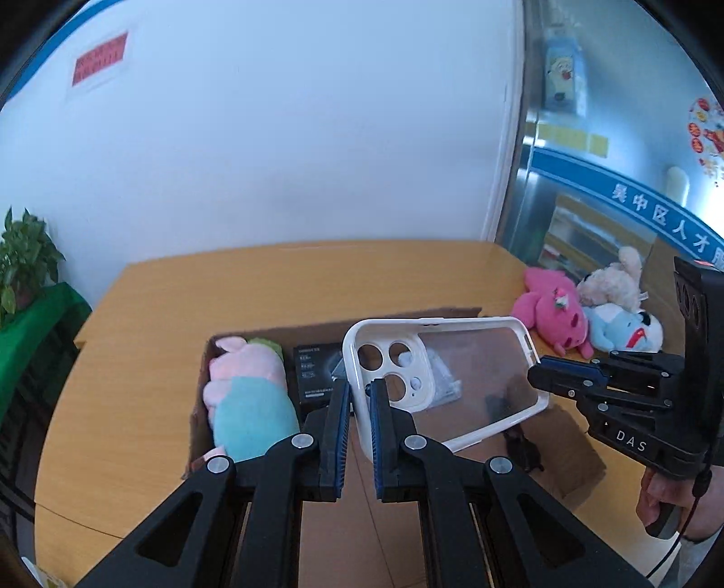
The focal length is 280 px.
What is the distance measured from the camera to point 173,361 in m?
0.395

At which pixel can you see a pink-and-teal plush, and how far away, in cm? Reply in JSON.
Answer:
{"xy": [250, 397], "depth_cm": 25.5}

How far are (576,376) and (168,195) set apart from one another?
92.7 cm

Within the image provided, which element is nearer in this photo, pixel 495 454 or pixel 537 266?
pixel 495 454

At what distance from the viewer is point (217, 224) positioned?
2.340ft

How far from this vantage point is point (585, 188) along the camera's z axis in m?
0.631

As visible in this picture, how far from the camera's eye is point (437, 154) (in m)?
0.778

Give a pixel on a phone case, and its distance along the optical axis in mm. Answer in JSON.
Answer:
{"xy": [480, 361], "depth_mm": 157}

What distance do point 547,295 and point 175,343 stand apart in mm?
779

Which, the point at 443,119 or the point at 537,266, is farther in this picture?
the point at 537,266

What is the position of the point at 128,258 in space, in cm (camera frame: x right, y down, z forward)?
(-76.5, -17.6, 65.1)

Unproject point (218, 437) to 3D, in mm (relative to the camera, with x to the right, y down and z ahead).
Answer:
(-140, 121, 223)

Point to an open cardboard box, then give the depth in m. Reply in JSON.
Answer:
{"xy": [316, 329], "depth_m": 0.394}

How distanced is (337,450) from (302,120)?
80.1 centimetres

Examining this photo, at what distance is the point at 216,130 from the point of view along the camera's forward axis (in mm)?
557

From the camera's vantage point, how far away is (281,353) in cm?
36.0

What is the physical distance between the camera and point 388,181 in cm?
79.7

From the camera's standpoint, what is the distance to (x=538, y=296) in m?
0.574

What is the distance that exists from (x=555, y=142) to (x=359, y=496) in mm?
1171

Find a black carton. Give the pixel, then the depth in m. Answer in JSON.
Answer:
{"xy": [316, 370], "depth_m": 0.361}

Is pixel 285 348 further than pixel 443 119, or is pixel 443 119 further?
pixel 443 119
